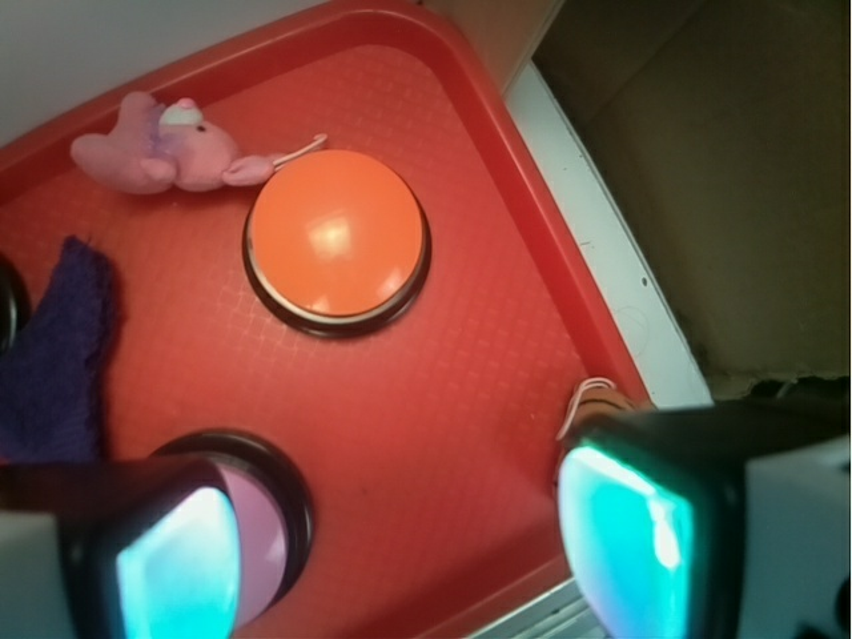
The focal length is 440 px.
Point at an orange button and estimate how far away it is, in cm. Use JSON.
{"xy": [336, 226], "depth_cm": 17.7}
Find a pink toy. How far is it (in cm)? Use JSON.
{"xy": [157, 147], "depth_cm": 17.7}
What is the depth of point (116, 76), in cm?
19.7
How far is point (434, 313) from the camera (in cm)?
21.5
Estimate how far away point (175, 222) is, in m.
0.203
